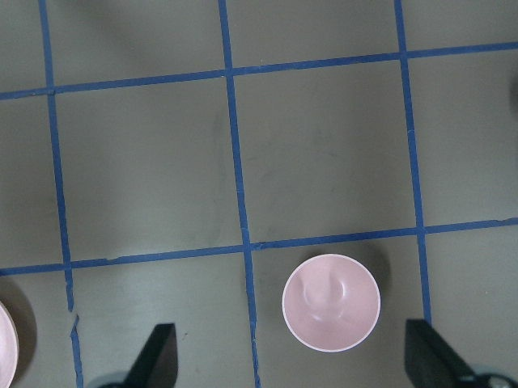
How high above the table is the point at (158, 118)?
Its height is 0.0 centimetres.
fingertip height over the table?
The tips are 34.5 centimetres up.
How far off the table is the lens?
It's 50.4 centimetres up.
